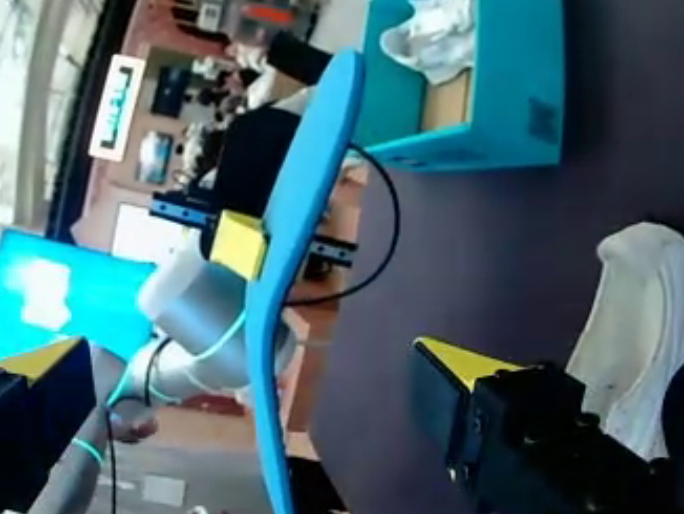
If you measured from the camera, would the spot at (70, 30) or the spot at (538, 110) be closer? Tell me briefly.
The spot at (538, 110), by the look of it.
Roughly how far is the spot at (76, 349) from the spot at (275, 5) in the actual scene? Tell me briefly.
About 5.62m, straight-line.
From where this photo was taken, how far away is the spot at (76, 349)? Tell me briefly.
Roughly 0.09m from the viewpoint.
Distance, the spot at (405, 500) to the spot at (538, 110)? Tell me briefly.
It comes to 0.57m.
